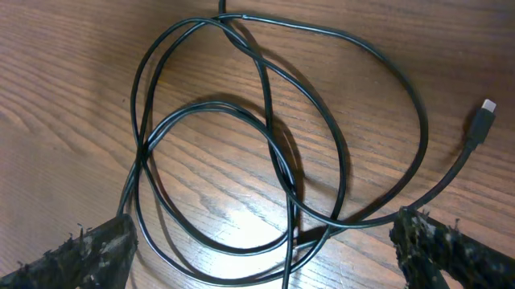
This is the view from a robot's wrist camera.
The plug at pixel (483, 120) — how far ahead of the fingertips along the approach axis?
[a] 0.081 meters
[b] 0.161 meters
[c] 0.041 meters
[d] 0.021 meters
[a] 0.081 meters

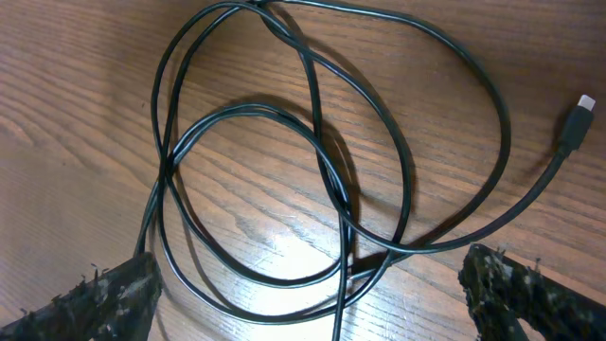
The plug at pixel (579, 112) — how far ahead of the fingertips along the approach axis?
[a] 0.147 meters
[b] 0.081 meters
[b] 0.081 meters

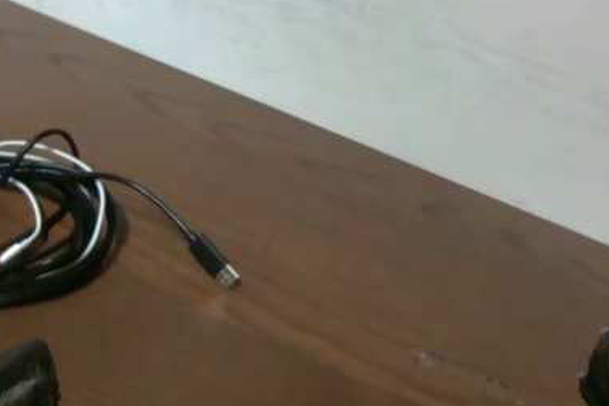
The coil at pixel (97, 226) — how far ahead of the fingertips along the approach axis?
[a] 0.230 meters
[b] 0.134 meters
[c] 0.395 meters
[a] 0.230 meters

